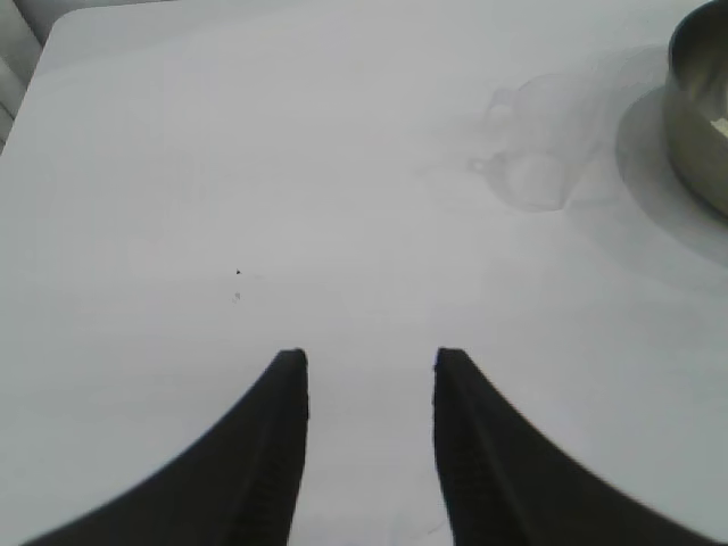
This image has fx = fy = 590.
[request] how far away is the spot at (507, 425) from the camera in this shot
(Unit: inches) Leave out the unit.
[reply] 3.5
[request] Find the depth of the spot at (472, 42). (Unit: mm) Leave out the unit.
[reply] 576
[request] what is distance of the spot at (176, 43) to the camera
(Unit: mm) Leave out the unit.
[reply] 587
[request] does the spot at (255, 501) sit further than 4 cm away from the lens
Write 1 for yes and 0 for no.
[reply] 1
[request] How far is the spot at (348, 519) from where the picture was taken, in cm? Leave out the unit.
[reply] 32.9
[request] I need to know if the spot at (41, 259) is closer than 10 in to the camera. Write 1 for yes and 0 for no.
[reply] 0
